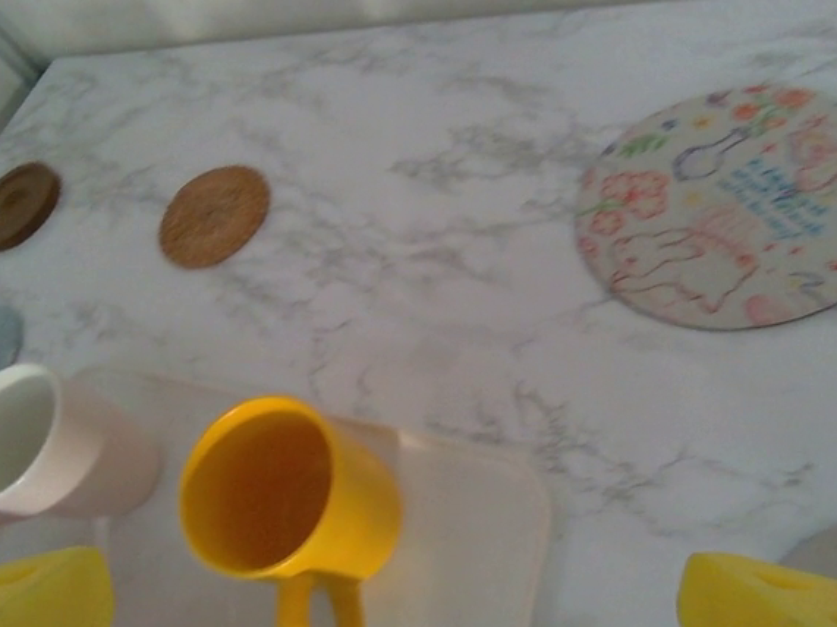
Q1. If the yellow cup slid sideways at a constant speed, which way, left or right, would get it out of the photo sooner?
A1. left

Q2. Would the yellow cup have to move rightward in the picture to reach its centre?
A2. yes

